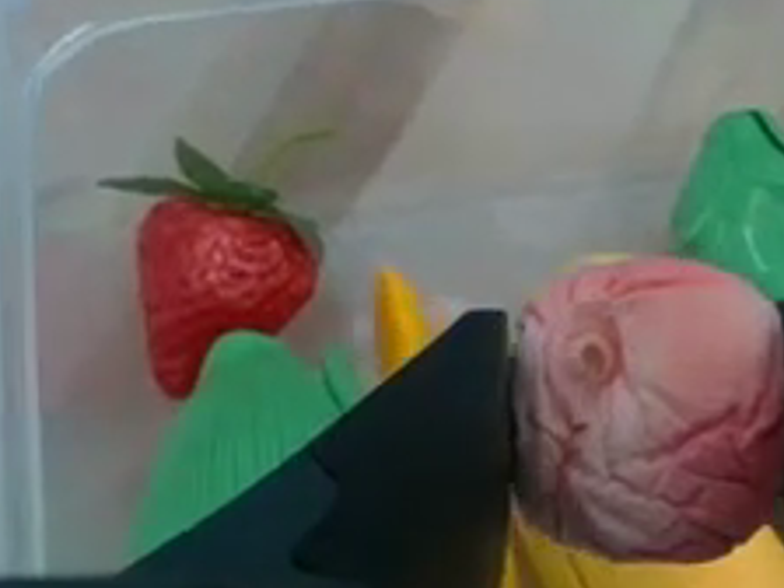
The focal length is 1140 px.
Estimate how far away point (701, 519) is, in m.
0.092
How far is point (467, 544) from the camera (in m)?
0.077
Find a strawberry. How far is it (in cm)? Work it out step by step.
Pixel: (218, 274)
Edges: (137, 292), (289, 212)
Size in pixels = sqrt((289 - 137)**2 + (292 - 212)**2) = 172 px
Real size ~ 2.8 cm
Depth = focal length * real size / size in pixels = 1140 * 2.8 / 172 = 18.6 cm
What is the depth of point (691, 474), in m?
0.091
